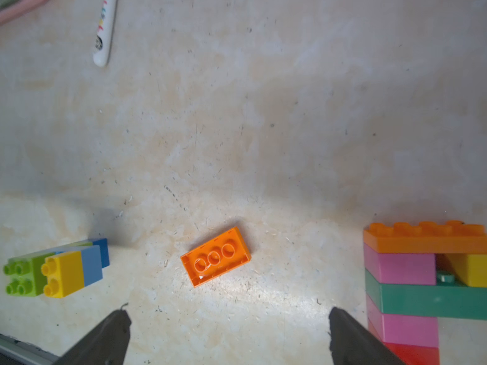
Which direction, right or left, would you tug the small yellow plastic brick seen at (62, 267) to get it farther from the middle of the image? left
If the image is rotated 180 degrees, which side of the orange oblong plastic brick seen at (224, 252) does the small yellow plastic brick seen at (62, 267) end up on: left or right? right
